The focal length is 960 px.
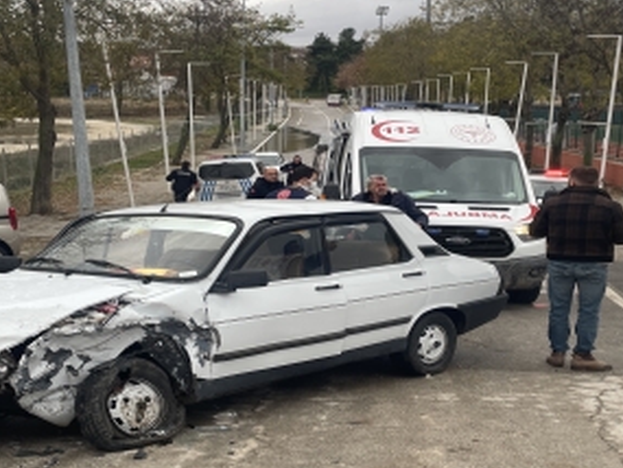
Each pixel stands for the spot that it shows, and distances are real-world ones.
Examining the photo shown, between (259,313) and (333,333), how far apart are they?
29.6 inches

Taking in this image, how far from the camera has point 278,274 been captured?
6.52 meters

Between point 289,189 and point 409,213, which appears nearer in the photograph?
point 409,213

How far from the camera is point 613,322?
10489 millimetres

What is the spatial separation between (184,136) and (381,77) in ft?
118

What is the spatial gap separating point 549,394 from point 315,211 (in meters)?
2.23

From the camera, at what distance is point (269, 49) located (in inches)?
1990

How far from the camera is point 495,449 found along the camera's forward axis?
5.68 m

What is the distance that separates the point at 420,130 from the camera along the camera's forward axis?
12.1 m

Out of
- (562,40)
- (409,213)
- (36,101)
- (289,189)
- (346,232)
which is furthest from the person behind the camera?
(562,40)

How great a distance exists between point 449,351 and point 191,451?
290 cm

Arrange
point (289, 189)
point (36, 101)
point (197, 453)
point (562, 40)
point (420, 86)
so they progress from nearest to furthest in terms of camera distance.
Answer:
point (197, 453) < point (289, 189) < point (36, 101) < point (562, 40) < point (420, 86)

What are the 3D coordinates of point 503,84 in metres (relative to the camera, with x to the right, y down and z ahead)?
(8.13, -6.31, 40.89)

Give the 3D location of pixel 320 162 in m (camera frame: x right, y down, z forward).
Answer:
(0.16, -1.31, 17.85)

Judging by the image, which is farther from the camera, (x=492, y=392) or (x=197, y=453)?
(x=492, y=392)

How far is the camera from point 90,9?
21.9 metres

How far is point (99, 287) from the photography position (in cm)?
574

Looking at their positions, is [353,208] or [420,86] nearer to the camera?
[353,208]

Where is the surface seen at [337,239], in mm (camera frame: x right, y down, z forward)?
(192, 42, 7023)

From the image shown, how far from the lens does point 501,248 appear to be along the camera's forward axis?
1064 cm

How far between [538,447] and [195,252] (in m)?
2.48

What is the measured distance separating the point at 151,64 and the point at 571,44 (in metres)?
13.7

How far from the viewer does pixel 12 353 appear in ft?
16.8
